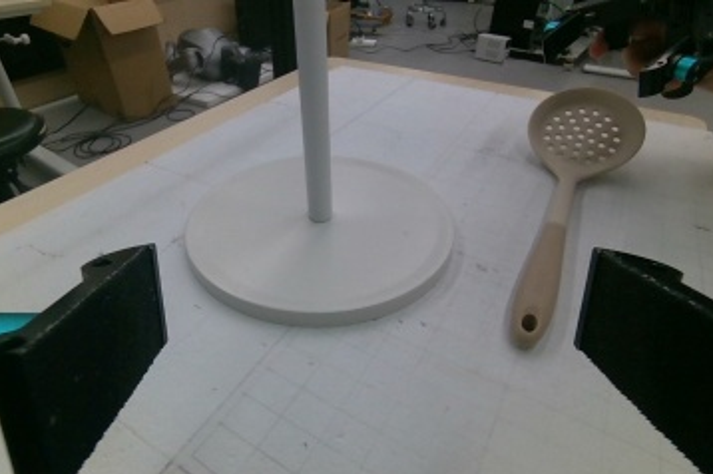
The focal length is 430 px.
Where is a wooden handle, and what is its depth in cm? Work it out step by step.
Location: (532, 305)
Edges: (520, 280), (558, 290)
Size in pixels = sqrt((558 - 520)^2 + (290 - 280)^2) = 39 px
Physical size ≈ 2.4 cm
Depth = focal length * physical size / size in pixels = 430 * 2.4 / 39 = 26.5 cm
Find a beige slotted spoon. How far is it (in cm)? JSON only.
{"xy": [586, 122], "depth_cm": 43.1}
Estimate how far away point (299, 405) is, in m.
0.231
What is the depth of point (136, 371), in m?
0.082
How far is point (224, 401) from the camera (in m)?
0.233
